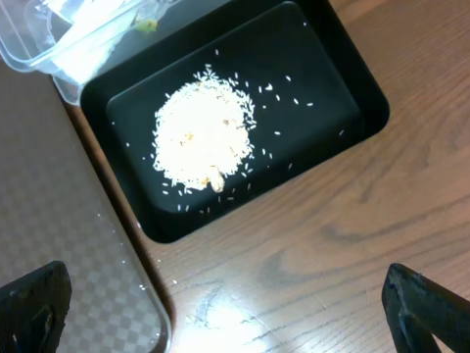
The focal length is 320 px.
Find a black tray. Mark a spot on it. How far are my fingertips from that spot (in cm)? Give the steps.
Where the fingertips would meet: at (221, 292), depth ≈ 9.5 cm
Black tray: at (278, 39), depth ≈ 35.1 cm
Forward = object depth - fingertip depth = 35.1 - 9.5 = 25.6 cm
Right of the fingertips ≈ 6.2 cm
Down from the fingertips ≈ -18.5 cm
Total distance = √(forward² + right² + down²) = √(25.6² + 6.2² + (-18.5)²) = 32.2 cm
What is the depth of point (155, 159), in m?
0.355
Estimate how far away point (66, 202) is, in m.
0.361
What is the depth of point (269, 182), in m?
0.343
